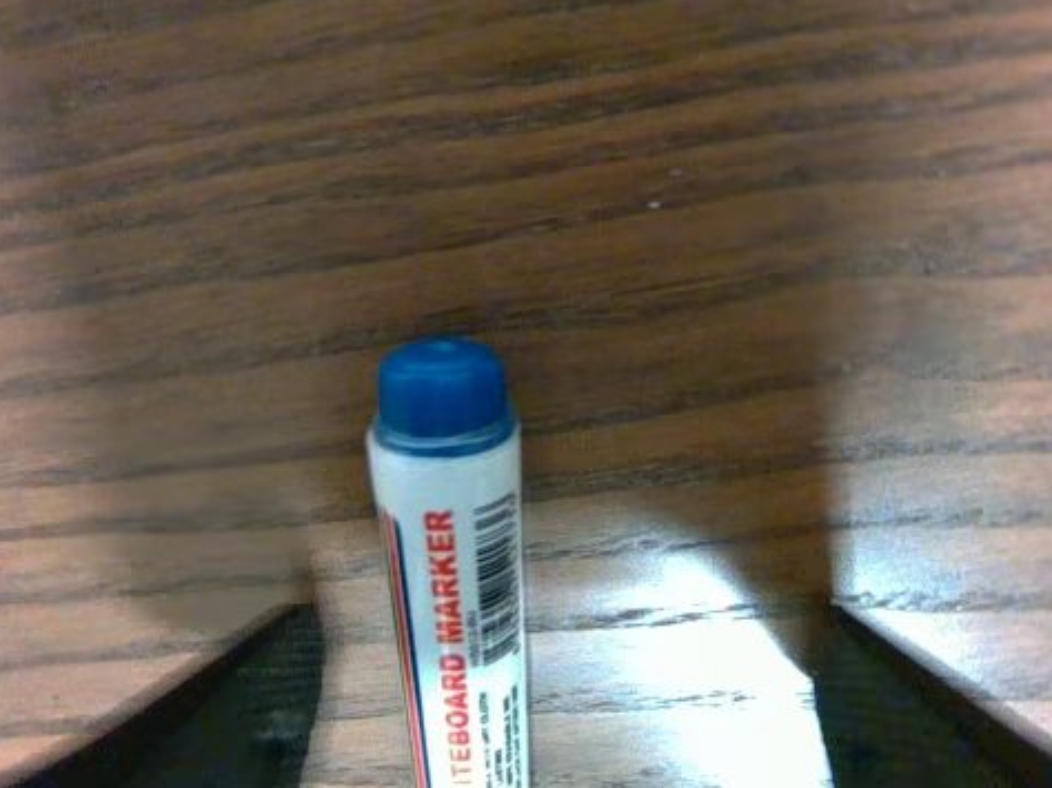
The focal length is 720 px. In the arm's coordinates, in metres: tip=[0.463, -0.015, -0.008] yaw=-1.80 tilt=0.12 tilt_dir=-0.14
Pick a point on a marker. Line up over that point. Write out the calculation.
Marker: pixel (447, 589)
Spot straight below the gripper: (555, 638)
Error right in the picture ≈ -0.012 m
Error up in the picture ≈ 0.019 m
Picture right, in the arm's axes = (cos(yaw), sin(yaw)) = (cos(-1.80), sin(-1.80)) = (-0.227, -0.974)
Picture up, in the arm's axes = (-sin(yaw), cos(yaw)) = (0.974, -0.227)
Move = error right · picture right + error up · picture up = -0.012 · (-0.227, -0.974) + 0.019 · (0.974, -0.227) = (0.021, 0.007) m
New position = tip + move = (0.463, -0.015) + (0.021, 0.007) = (0.484, -0.008) m
Length of the move = √(0.021² + 0.007²) = 0.022 m
Lined up to begin with (within 0.02 m)? 0.022 ≥ 0.02, so no
